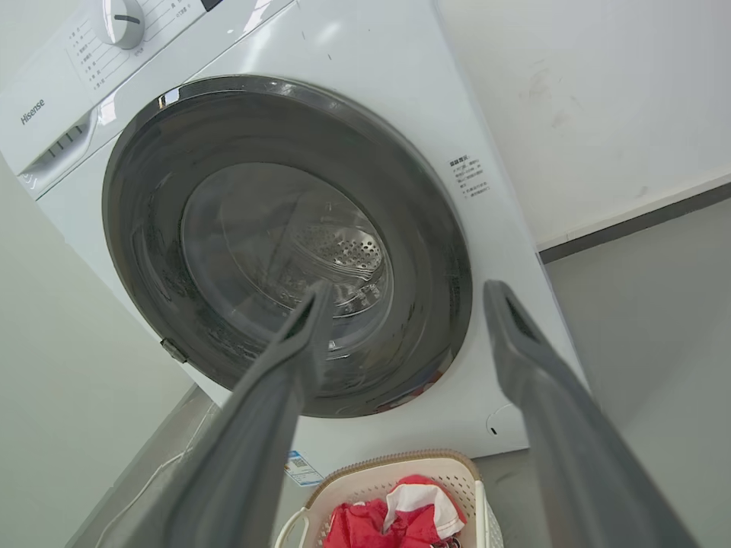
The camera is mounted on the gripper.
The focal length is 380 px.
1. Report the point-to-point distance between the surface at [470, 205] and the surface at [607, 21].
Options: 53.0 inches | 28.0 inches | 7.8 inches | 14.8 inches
28.0 inches
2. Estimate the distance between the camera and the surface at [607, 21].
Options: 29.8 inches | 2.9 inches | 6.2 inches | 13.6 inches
29.8 inches
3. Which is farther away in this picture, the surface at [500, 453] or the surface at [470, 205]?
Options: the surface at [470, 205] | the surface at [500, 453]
the surface at [500, 453]
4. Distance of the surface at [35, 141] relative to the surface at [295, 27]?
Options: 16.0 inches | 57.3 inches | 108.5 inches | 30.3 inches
16.0 inches
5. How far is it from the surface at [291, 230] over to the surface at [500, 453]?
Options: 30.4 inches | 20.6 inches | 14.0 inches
20.6 inches
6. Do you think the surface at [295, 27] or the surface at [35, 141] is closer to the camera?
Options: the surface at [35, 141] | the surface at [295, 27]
the surface at [295, 27]
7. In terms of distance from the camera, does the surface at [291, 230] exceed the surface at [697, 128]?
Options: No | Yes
No
